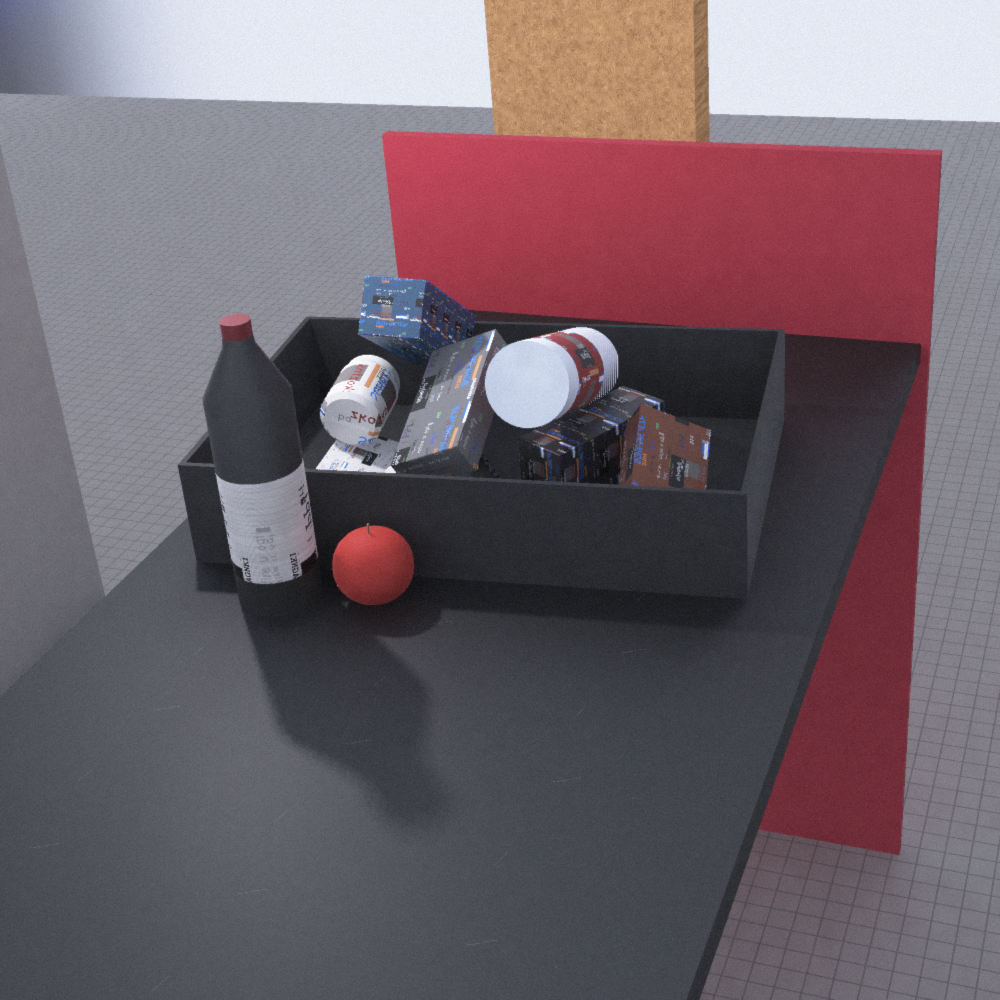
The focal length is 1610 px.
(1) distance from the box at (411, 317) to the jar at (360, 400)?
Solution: ~0.11 m
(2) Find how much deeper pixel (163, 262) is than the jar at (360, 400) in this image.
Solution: ~3.38 m
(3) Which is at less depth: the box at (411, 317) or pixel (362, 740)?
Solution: pixel (362, 740)
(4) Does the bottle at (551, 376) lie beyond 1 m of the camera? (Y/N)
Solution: Y
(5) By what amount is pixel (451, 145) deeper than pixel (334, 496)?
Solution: ~0.54 m
